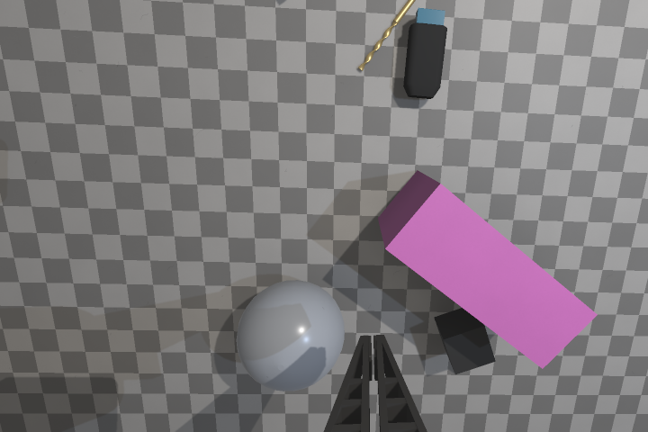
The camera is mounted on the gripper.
Q: With 10 cm more along my pointing direction, would I still be short of the ball at pixel (290,336)?
A: no
Q: Let me know if the block at pixel (464,340) or point (503,322) is nearer to the fingertips. Answer in a sentence.
A: Between the block at pixel (464,340) and point (503,322), the end effector is closest to point (503,322).
Q: quick check: the block at pixel (481,270) left or right of the tool tip
Answer in a sentence.
A: Relative to my fingers, the block at pixel (481,270) is on my right.
Q: What distance along the pointing axis separates the jaws from the block at pixel (481,270) in cm? Answer in a sentence.
A: The remaining forward travel before the fingers are even with the block at pixel (481,270) is 3.7 cm.
Q: To point my fingers straight at the plug at pixel (425,54), up or down in my image? Answer in a sentence.
A: From the wrist cam's viewpoint, getting the tool on the plug at pixel (425,54) means going up.
